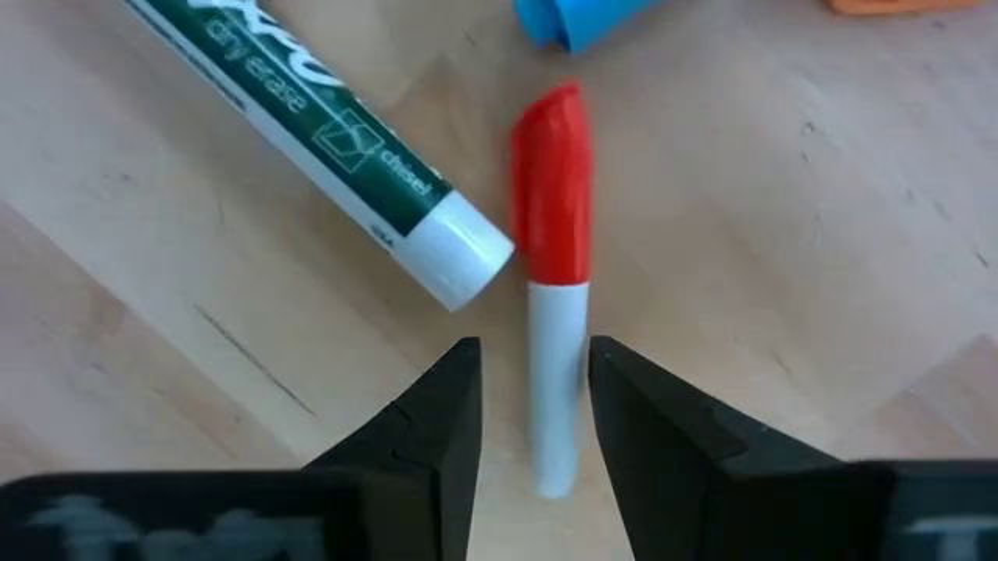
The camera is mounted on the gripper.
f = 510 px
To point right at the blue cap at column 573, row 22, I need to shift 0.2 centimeters to the right and 6.6 centimeters up.
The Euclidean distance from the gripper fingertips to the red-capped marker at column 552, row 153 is 4.5 centimeters.
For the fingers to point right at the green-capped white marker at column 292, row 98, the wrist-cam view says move up.
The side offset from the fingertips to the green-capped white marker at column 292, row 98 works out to 4.5 centimeters to the left.
